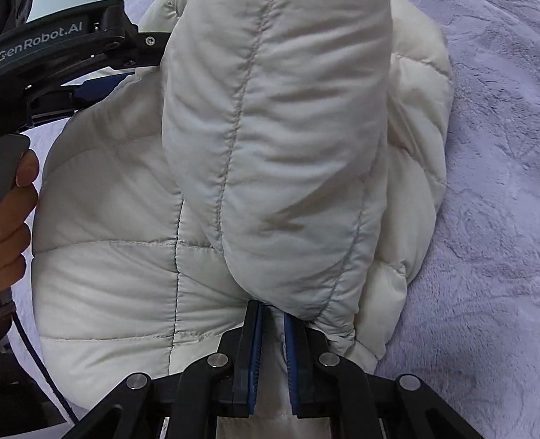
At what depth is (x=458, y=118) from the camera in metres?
0.14

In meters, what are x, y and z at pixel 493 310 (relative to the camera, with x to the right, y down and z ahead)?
(0.140, 0.053, 0.113)

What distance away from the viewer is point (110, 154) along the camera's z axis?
5.34 inches

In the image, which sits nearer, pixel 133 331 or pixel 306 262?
pixel 306 262

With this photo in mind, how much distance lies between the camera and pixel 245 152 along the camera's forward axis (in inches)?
3.25

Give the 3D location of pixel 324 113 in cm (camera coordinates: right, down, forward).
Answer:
(1.6, -3.1, 7.2)

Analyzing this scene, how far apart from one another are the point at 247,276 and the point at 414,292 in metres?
0.10

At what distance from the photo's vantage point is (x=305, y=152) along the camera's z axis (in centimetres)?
7.6

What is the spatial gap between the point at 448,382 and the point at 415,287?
7.1 centimetres

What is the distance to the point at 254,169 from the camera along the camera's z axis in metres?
0.08

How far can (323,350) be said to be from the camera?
3.29 inches

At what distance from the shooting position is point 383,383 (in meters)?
0.07

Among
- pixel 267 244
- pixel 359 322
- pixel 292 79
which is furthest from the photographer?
pixel 359 322

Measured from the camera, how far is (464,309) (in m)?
0.12

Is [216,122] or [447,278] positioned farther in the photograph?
[447,278]

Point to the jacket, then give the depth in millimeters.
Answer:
(272, 121), 76 millimeters

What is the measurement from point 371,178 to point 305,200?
0.03 meters
